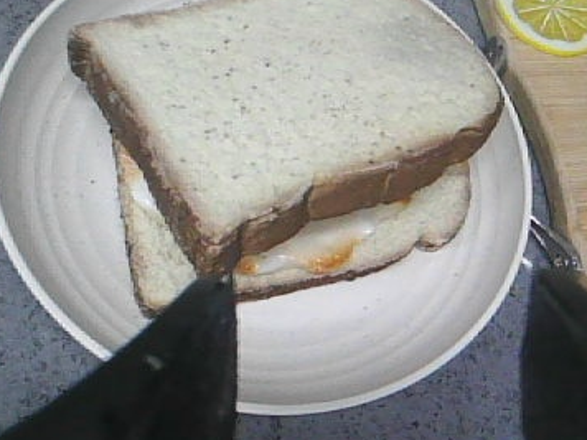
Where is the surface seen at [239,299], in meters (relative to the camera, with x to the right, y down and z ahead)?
(-0.018, 0.027, 0.288)

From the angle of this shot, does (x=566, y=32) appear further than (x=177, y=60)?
Yes

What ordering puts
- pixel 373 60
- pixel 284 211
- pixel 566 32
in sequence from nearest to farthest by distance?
pixel 284 211 < pixel 373 60 < pixel 566 32

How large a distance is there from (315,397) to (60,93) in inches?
5.82

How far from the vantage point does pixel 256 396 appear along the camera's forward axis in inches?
10.48

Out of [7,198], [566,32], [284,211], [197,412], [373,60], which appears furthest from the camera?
[566,32]

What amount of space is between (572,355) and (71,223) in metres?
0.23

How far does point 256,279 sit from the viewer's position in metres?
0.28

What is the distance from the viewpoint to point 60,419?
0.272ft

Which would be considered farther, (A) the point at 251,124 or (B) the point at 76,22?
(B) the point at 76,22

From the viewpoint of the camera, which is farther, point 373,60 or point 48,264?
point 373,60

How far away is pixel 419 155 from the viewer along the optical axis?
269 millimetres

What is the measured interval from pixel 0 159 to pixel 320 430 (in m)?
0.14

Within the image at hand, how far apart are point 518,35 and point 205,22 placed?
147mm

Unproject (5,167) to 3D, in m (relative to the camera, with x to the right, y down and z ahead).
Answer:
(-0.095, -0.018, 0.280)

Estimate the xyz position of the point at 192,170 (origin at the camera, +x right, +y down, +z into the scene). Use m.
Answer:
(-0.031, -0.015, 0.254)

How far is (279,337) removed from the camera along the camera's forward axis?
0.29 meters

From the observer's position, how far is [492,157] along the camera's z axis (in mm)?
325

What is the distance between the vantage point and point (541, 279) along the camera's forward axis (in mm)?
110

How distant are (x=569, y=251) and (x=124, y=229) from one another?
0.558 ft

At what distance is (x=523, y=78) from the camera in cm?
34.8

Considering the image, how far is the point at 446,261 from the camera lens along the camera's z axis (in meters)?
0.32

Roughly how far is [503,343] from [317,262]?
3.21 inches
